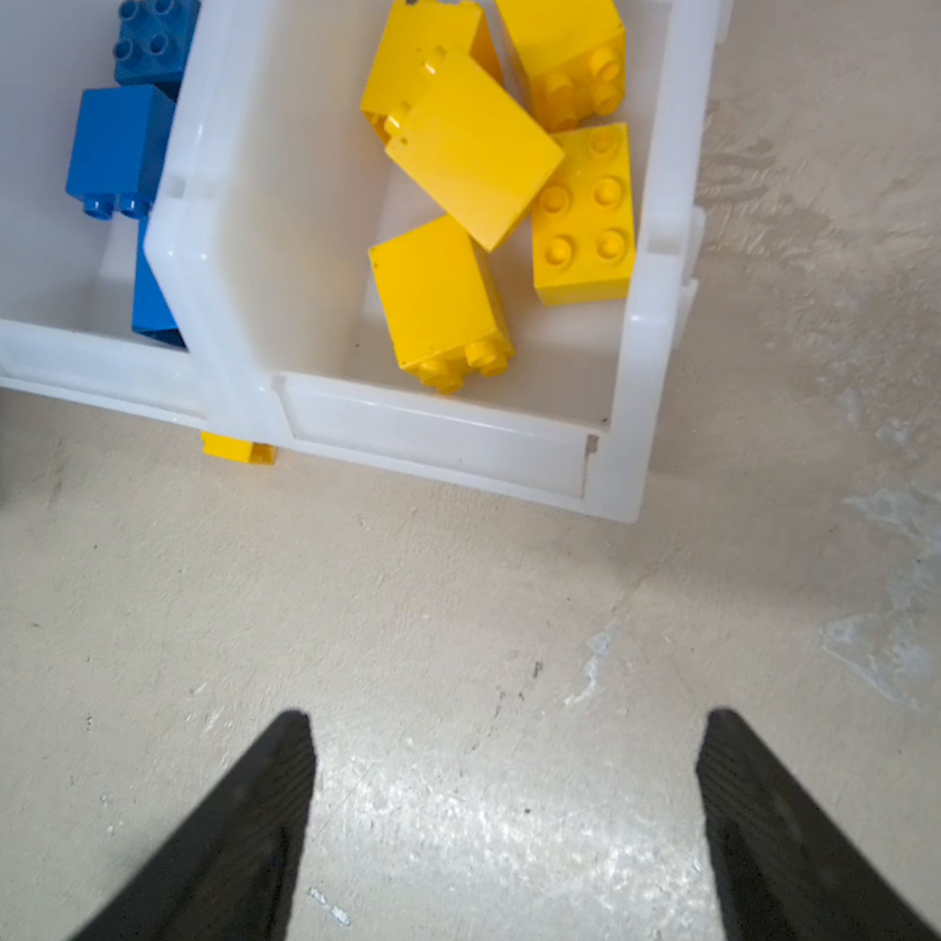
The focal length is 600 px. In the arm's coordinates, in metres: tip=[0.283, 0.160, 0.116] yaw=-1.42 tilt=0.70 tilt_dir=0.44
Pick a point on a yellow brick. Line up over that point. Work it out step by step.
Yellow brick: at (478, 154)
Spot straight below the gripper: (574, 643)
Offset right in the picture ≈ -0.016 m
Offset up in the picture ≈ 0.127 m
Picture right, in the arm's axes = (cos(yaw), sin(yaw)) = (cos(-1.42), sin(-1.42)) = (0.150, -0.989)
Picture up, in the arm's axes = (-sin(yaw), cos(yaw)) = (0.989, 0.150)
Move = offset right × picture right + offset up × picture up = -0.016 × (0.150, -0.989) + 0.127 × (0.989, 0.150) = (0.123, 0.035) m
New position = tip + move = (0.283, 0.160) + (0.123, 0.035) = (0.406, 0.195) m
Distance to move = √(0.123² + 0.035²) = 0.128 m
Already lined up (within 0.02 m)? 0.128 ≥ 0.02, so no
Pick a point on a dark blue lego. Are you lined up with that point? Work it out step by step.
Dark blue lego: at (122, 116)
Spot straight below the gripper: (574, 643)
Offset right in the picture ≈ -0.154 m
Offset up in the picture ≈ 0.170 m
Picture right, in the arm's axes = (cos(yaw), sin(yaw)) = (cos(-1.42), sin(-1.42)) = (0.150, -0.989)
Picture up, in the arm's axes = (-sin(yaw), cos(yaw)) = (0.989, 0.150)
Move = offset right × picture right + offset up × picture up = -0.154 × (0.150, -0.989) + 0.170 × (0.989, 0.150) = (0.145, 0.178) m
New position = tip + move = (0.283, 0.160) + (0.145, 0.178) = (0.428, 0.338) m
Distance to move = √(0.145² + 0.178²) = 0.230 m
Lined up (within 0.02 m)? 0.230 ≥ 0.02, so no
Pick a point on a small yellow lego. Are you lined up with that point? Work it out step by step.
Small yellow lego: at (430, 265)
Spot straight below the gripper: (574, 643)
Offset right in the picture ≈ -0.036 m
Offset up in the picture ≈ 0.107 m
Picture right, in the arm's axes = (cos(yaw), sin(yaw)) = (cos(-1.42), sin(-1.42)) = (0.150, -0.989)
Picture up, in the arm's axes = (-sin(yaw), cos(yaw)) = (0.989, 0.150)
Move = offset right × picture right + offset up × picture up = -0.036 × (0.150, -0.989) + 0.107 × (0.989, 0.150) = (0.100, 0.052) m
New position = tip + move = (0.283, 0.160) + (0.100, 0.052) = (0.383, 0.212) m
Distance to move = √(0.100² + 0.052²) = 0.113 m
Lined up (within 0.02 m)? 0.113 ≥ 0.02, so no
